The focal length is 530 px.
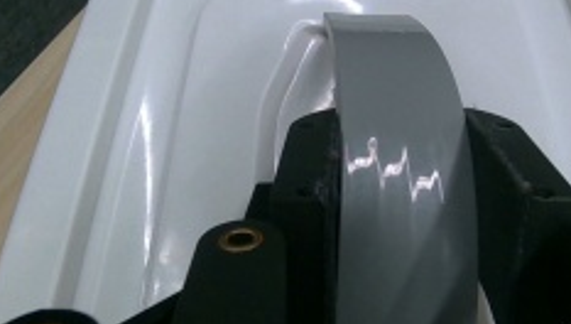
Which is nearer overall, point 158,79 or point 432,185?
point 432,185

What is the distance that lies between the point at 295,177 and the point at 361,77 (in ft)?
0.09

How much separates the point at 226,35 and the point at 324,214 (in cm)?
12.8

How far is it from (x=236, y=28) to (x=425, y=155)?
0.394 ft

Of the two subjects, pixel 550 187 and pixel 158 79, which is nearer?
pixel 550 187

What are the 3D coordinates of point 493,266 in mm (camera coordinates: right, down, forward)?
(33, 16, 82)

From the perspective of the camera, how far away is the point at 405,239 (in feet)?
0.28

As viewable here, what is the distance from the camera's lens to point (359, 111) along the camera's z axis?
0.09 m

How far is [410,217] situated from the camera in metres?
0.09

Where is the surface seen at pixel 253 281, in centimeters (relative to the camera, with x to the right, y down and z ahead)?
(-0.3, 1.4, 6.4)

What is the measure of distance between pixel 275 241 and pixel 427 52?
0.06m

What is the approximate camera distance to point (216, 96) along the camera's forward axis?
18.2 centimetres

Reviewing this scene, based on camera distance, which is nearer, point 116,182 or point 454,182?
point 454,182

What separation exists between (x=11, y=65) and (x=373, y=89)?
1366 mm

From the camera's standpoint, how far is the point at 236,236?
7.3cm

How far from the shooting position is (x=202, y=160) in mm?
175

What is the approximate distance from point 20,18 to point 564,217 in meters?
1.49

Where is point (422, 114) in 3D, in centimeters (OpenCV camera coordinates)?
(2.5, -0.9, 9.2)

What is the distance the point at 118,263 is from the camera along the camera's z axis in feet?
0.52

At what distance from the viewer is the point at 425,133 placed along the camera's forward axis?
0.09 metres

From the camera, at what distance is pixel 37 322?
0.07m
